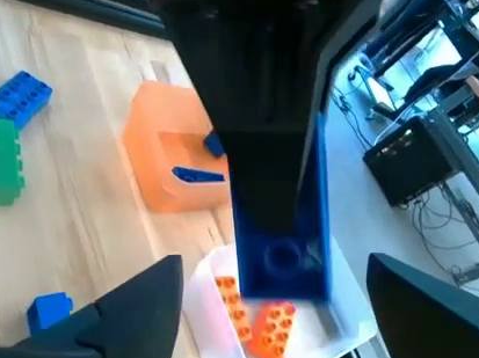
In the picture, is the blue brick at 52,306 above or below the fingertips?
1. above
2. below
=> 2
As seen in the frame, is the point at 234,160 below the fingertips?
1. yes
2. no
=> 2
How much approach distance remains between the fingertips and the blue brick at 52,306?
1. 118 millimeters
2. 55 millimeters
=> 1
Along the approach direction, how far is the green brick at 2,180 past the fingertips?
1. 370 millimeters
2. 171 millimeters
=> 2
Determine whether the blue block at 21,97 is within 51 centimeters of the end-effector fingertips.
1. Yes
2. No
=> 1
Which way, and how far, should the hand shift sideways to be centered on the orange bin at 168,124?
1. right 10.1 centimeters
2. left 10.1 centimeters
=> 2
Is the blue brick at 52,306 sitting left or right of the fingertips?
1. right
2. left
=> 2
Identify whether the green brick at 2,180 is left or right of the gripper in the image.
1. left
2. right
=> 1
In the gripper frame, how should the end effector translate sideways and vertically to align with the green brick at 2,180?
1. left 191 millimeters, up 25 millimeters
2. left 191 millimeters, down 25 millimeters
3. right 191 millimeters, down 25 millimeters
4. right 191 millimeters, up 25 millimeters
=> 2
